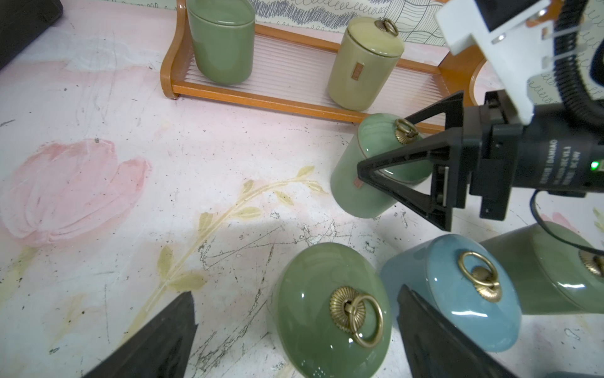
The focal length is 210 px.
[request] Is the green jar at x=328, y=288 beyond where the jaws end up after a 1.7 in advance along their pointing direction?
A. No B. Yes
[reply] A. No
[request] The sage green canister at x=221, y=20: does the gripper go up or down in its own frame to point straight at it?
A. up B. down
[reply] A. up
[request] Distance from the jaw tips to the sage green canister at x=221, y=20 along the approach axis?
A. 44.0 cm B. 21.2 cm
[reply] B. 21.2 cm
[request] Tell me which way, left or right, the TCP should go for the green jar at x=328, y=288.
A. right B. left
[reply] A. right
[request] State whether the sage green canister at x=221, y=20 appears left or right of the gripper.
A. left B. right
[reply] A. left
